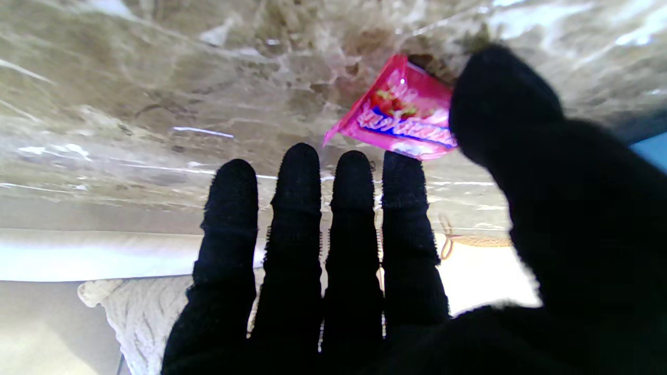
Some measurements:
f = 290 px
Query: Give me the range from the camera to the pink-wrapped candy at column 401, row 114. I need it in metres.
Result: About 0.097 metres.
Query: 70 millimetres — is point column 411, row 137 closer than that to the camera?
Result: No.
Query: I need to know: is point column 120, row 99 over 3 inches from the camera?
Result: Yes.
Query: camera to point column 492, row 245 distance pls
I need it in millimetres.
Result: About 403 millimetres.
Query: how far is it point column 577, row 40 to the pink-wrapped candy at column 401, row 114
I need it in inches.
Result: About 1.9 inches.
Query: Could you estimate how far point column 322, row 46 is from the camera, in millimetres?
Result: About 77 millimetres.
